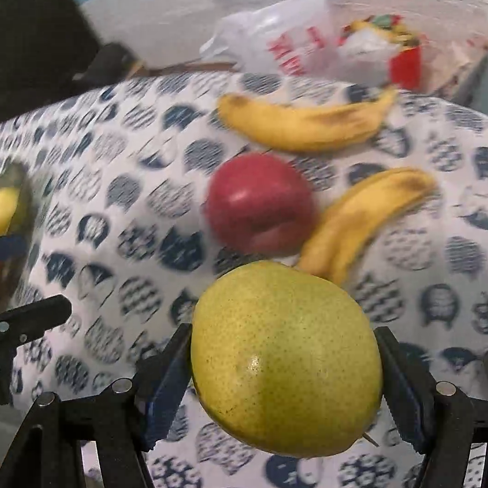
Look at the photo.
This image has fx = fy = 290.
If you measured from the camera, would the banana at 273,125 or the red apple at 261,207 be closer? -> the red apple
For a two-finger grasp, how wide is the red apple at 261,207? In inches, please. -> 2.8 inches
